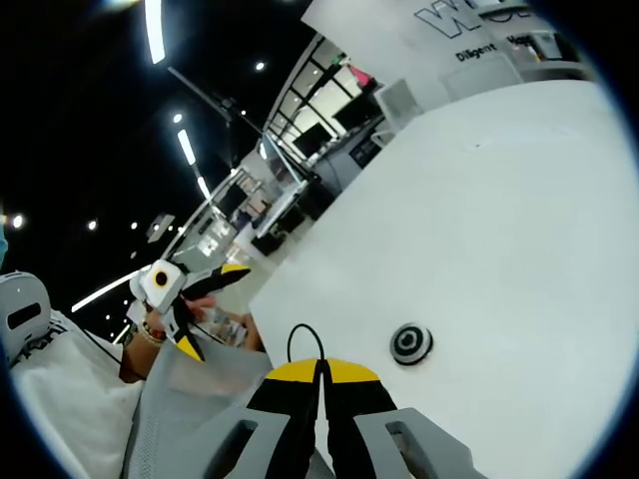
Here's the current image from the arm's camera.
point (x=350, y=168) compared to point (x=477, y=280), nearer: point (x=477, y=280)
point (x=274, y=308) distance from viewpoint: 471mm
point (x=370, y=167) distance from viewpoint: 724mm
depth reading for point (x=188, y=329): 245mm
point (x=188, y=329) distance from point (x=274, y=308): 241mm
point (x=176, y=223) depth (from camera): 4421mm
distance camera to point (x=408, y=189): 416mm
distance between point (x=408, y=189) and point (x=477, y=280): 293mm
